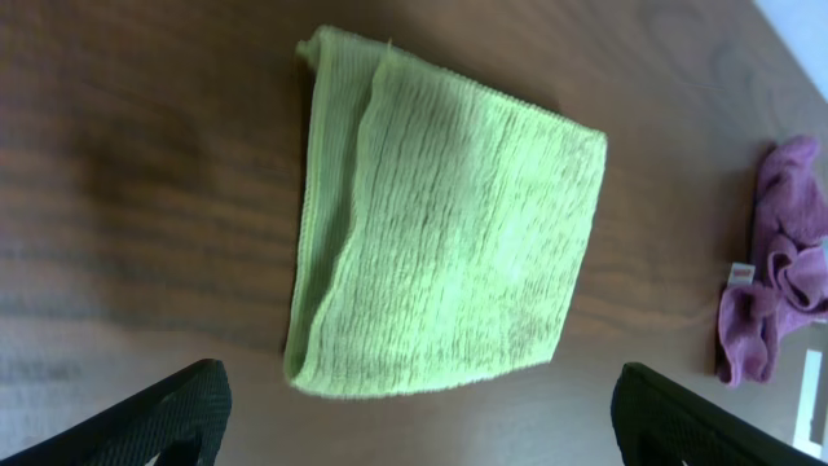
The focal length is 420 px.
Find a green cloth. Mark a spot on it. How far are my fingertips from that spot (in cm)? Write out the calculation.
Where the fingertips would meet: pixel (412, 383), depth ≈ 9.5 cm
Green cloth: pixel (453, 188), depth ≈ 17.2 cm
Ahead = object depth − fingertip depth = 17.2 − 9.5 = 7.7 cm
Right of the fingertips ≈ 1.6 cm
Down from the fingertips ≈ -5.2 cm
Total distance = √(ahead² + right² + down²) = √(7.7² + 1.6² + (-5.2)²) = 9.4 cm
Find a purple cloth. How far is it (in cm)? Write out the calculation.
Pixel: (766, 308)
Opposite edges: (773, 152), (773, 370)
Apparent span = 370 − 152 = 218 px
Actual span ≈ 25.2 cm
Depth = focal length × actual span / apparent span = 420 × 25.2 / 218 = 48.6 cm
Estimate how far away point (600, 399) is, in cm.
32.4
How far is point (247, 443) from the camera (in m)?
0.169
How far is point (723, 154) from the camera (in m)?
0.423
